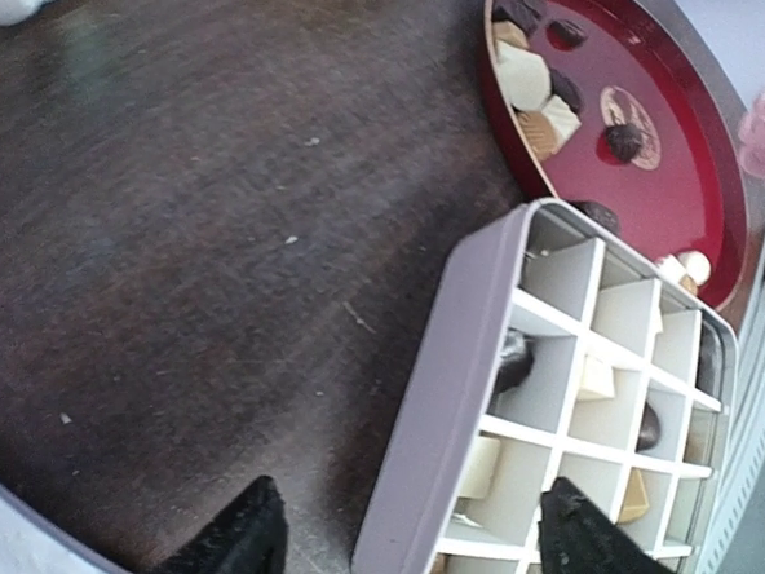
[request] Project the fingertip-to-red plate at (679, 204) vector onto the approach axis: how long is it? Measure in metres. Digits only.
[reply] 0.236
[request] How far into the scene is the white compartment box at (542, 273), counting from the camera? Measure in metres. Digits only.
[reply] 0.202
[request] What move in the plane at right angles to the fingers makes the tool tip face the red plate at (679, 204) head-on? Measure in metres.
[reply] 0.214 right and 0.015 up
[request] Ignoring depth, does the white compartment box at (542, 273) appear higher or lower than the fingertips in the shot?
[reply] higher
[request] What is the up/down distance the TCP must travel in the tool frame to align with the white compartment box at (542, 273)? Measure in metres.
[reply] 0.005 up
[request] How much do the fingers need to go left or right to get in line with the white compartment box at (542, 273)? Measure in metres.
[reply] 0.062 right
